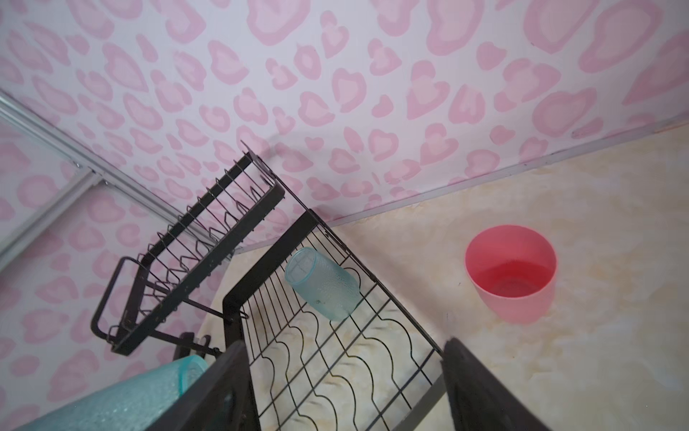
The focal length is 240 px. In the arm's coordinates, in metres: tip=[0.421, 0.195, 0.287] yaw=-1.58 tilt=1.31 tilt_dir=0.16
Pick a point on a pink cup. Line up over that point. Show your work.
Pink cup: pixel (510, 259)
Going straight down, the gripper lands at: (482, 430)
Error right in the image: about 0.099 m
Error up in the image: about 0.140 m
Image right, in the arm's axes = (cos(yaw), sin(yaw)) = (cos(-1.58), sin(-1.58)) = (-0.009, -1.000)
Image up, in the arm's axes = (-sin(yaw), cos(yaw)) = (1.000, -0.009)
Move = error right * image right + error up * image up = 0.099 * (-0.009, -1.000) + 0.140 * (1.000, -0.009) = (0.139, -0.100) m
Goal = tip + move = (0.421, 0.195) + (0.139, -0.100) = (0.560, 0.095) m
Length of the move = sqrt(0.139^2 + (-0.100)^2) = 0.171 m
Lined up to begin with (within 0.02 m)? 0.171 >= 0.02, so no
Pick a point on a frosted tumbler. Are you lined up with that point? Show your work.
Frosted tumbler: pixel (321, 282)
Going straight down, the gripper lands at: (482, 430)
Error right in the image: about -0.134 m
Error up in the image: about 0.154 m
Image right, in the arm's axes = (cos(yaw), sin(yaw)) = (cos(-1.58), sin(-1.58)) = (-0.009, -1.000)
Image up, in the arm's axes = (-sin(yaw), cos(yaw)) = (1.000, -0.009)
Move = error right * image right + error up * image up = -0.134 * (-0.009, -1.000) + 0.154 * (1.000, -0.009) = (0.155, 0.133) m
Goal = tip + move = (0.421, 0.195) + (0.155, 0.133) = (0.576, 0.328) m
Length of the move = sqrt(0.155^2 + 0.133^2) = 0.204 m
Lined up (within 0.02 m)? 0.204 >= 0.02, so no
